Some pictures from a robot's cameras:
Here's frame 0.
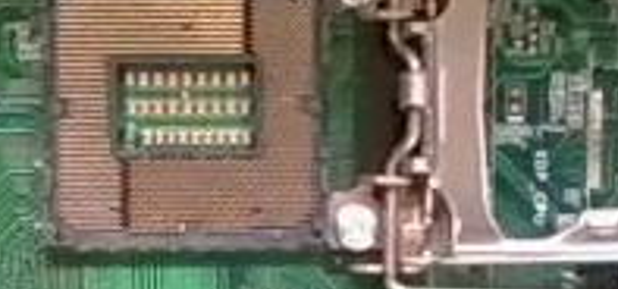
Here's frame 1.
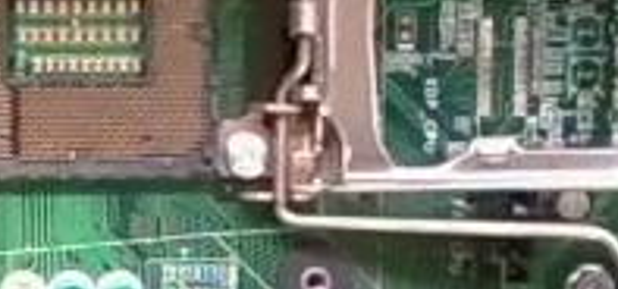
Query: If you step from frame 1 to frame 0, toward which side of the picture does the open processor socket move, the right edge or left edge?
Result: Right edge.
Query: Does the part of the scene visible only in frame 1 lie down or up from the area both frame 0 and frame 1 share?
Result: Down.
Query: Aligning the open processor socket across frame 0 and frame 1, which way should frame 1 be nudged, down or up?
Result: Down.
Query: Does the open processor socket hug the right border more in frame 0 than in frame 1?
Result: Yes.
